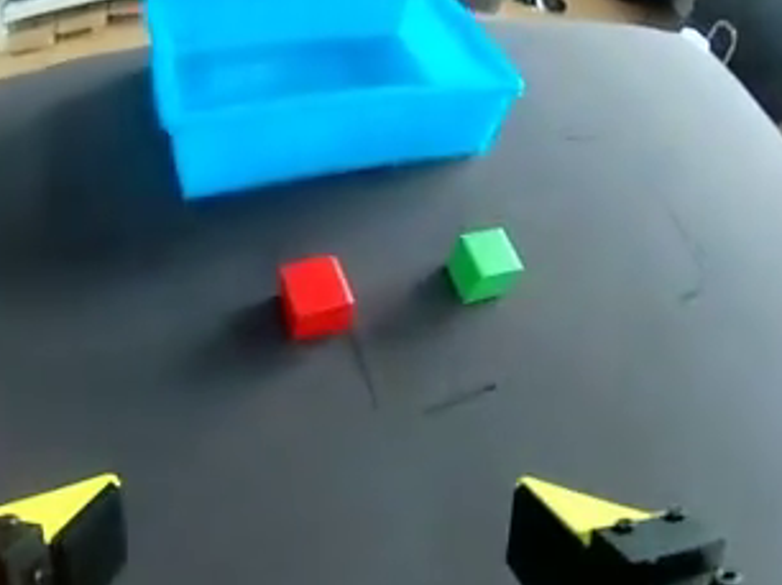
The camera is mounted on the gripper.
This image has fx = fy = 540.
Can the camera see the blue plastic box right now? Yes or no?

Yes.

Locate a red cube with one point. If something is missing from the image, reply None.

(315, 295)

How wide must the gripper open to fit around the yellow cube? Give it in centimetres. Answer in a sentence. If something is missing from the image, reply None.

None

